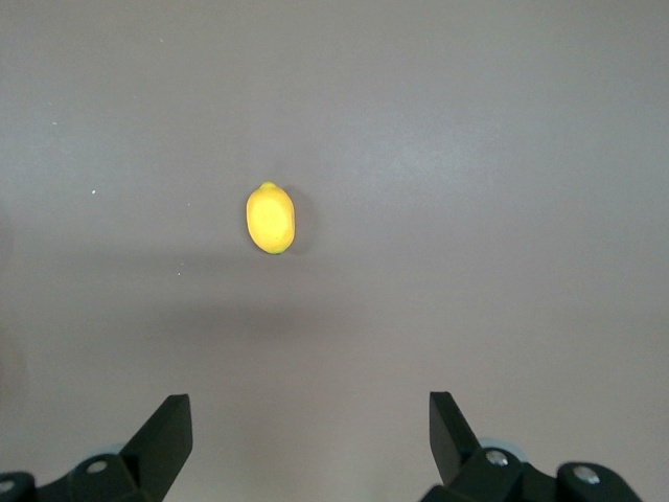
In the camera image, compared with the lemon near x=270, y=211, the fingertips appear lower.
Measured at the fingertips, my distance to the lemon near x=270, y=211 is 36 centimetres.
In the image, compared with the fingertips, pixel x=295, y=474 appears lower.
